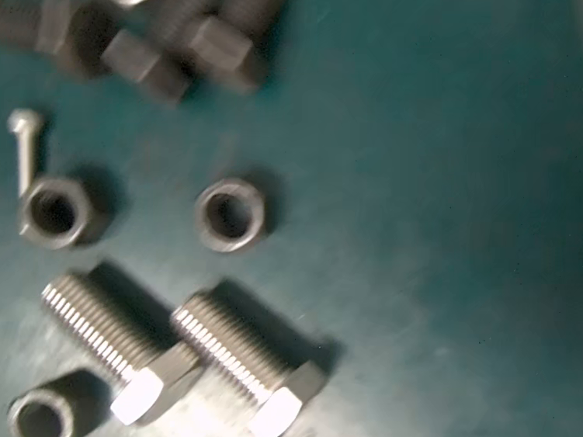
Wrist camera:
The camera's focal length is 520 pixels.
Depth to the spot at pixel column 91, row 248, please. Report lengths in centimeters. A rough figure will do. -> 20 centimeters.
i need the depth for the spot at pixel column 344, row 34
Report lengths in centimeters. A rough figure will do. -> 18 centimeters.
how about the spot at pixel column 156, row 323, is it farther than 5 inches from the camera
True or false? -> True.
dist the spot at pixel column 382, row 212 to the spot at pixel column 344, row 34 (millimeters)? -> 58 millimeters.
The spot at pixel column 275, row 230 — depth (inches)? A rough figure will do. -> 7 inches.
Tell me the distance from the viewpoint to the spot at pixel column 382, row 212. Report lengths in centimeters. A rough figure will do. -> 18 centimeters.
